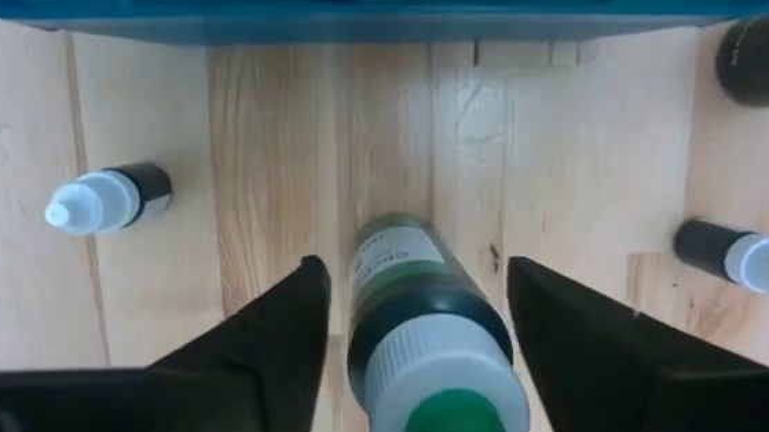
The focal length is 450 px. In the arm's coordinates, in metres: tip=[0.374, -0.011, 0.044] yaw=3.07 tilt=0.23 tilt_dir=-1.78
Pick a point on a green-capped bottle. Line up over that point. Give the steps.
Green-capped bottle: pixel (434, 339)
Spot straight below the gripper: (420, 272)
Error right in the picture ≈ -0.002 m
Error up in the picture ≈ 0.000 m
Picture right, in the arm's axes = (cos(yaw), sin(yaw)) = (cos(3.07), sin(3.07)) = (-0.997, 0.072)
Picture up, in the arm's axes = (-sin(yaw), cos(yaw)) = (-0.072, -0.997)
Move = error right × picture right + error up × picture up = -0.002 × (-0.997, 0.072) + 0.000 × (-0.072, -0.997) = (0.002, 0.000) m
Goal = tip + move = (0.374, -0.011) + (0.002, 0.000) = (0.376, -0.011) m
Length of the move = √(0.002² + 0.000²) = 0.002 m
Lined up before the move (within 0.02 m)? 0.002 < 0.02, so yes
